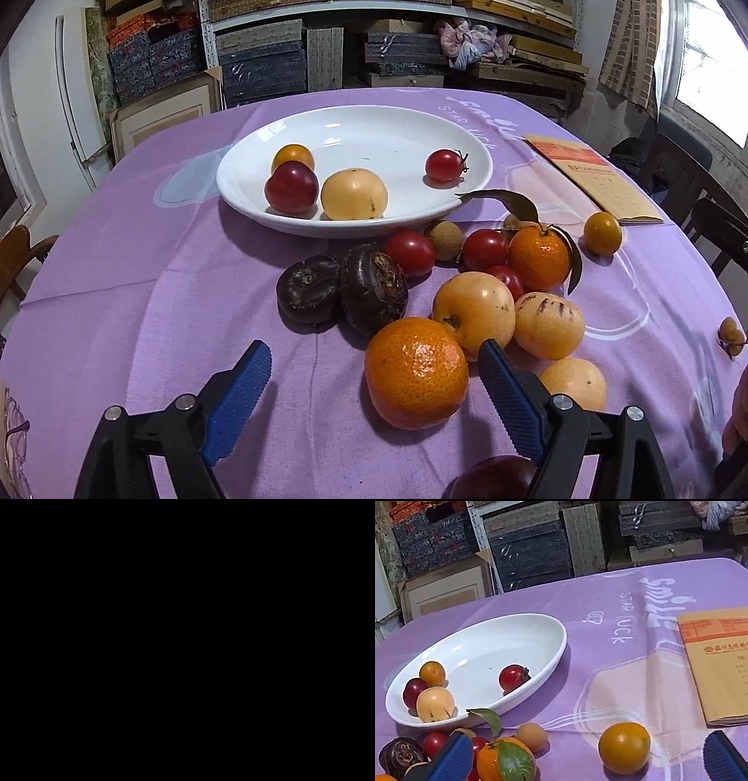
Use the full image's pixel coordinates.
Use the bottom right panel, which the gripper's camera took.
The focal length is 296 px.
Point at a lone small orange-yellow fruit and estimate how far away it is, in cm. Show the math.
Pixel: (625, 746)
Edge pixels: (597, 748), (650, 748)
Size in pixels = 650 - 597 = 53 px
True size ~ 3.7 cm
Depth = focal length * true size / size in pixels = 296 * 3.7 / 53 = 20.7 cm
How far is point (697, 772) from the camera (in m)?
0.19
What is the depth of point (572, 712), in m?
0.28
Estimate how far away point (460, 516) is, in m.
1.36
